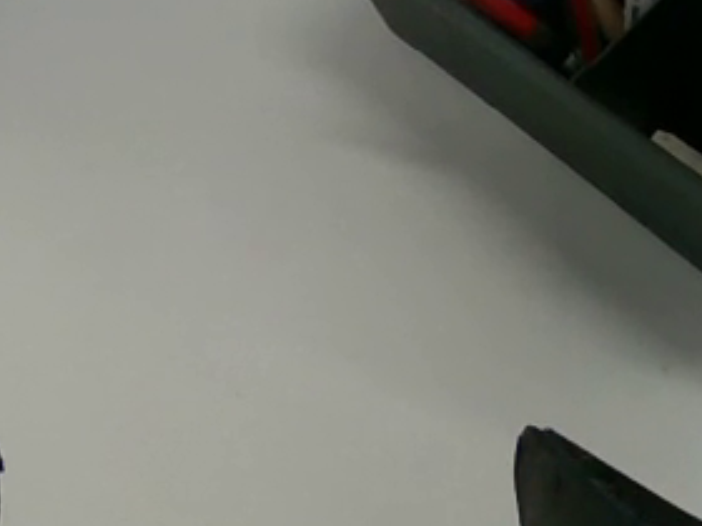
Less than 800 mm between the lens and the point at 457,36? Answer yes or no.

yes

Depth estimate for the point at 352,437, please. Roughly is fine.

387 mm

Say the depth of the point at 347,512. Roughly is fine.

376 mm

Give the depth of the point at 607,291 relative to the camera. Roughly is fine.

372 mm

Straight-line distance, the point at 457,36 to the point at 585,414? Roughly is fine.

143 mm

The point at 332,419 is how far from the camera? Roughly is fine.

393 mm

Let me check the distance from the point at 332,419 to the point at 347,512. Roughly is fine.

38 mm

